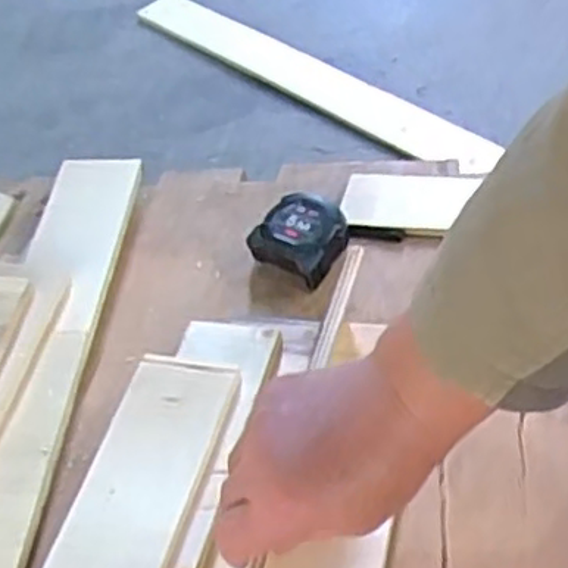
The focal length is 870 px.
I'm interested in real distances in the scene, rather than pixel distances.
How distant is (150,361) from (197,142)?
1.888ft

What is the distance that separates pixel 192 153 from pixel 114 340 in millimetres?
496

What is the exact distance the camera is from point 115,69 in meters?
1.270

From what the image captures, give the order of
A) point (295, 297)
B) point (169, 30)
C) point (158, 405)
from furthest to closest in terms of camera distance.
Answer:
point (169, 30)
point (295, 297)
point (158, 405)

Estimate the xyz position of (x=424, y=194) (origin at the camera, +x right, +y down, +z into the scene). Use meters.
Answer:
(0.119, -0.075, 0.734)

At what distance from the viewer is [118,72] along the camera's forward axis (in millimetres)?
1266

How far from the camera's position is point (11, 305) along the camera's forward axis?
65.0 centimetres

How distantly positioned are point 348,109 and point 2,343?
2.042 ft

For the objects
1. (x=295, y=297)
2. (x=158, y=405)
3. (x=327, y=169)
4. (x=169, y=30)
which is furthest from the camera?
(x=169, y=30)

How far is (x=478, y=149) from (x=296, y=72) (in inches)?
11.39

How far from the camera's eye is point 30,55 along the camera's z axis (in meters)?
1.351

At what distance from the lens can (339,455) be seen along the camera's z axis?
40.9 cm

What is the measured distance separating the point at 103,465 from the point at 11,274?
0.634 feet

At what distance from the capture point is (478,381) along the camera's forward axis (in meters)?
0.381

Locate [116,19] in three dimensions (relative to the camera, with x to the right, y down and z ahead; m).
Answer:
(-0.252, -0.402, 1.377)

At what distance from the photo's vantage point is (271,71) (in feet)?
3.917

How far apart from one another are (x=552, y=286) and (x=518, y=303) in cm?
1.7

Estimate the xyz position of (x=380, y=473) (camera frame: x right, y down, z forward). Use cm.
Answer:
(4.6, 9.0, 40.9)

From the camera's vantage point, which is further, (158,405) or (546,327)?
(158,405)

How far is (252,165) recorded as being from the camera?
1.111 m

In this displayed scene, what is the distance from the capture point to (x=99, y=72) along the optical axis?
1.282 m

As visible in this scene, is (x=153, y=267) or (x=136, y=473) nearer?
(x=136, y=473)

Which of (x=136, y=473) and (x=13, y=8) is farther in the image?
(x=13, y=8)
